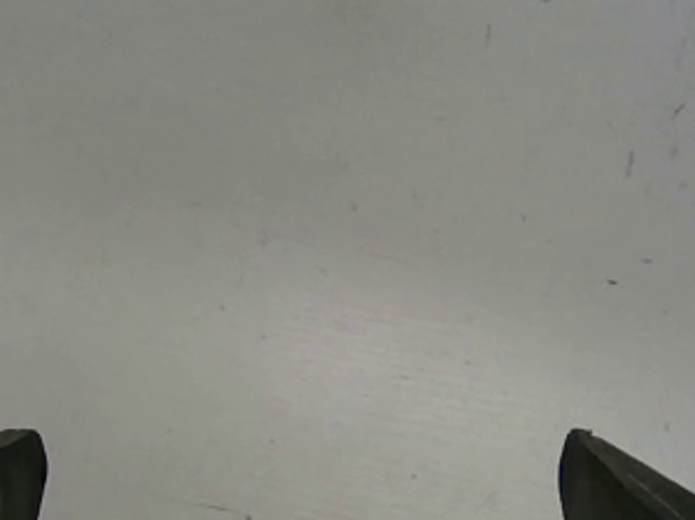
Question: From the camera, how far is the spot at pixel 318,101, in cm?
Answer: About 47.7 centimetres from the camera.

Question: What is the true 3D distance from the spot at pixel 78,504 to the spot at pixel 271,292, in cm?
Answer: Just about 12.8 centimetres.

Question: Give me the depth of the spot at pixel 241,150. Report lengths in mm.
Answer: 461 millimetres or so.

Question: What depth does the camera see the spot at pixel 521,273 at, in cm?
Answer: I'd say 43.3 centimetres.

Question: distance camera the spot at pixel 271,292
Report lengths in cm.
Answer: 42.5 centimetres, roughly.

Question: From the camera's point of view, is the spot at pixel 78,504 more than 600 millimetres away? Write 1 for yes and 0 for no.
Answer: 0

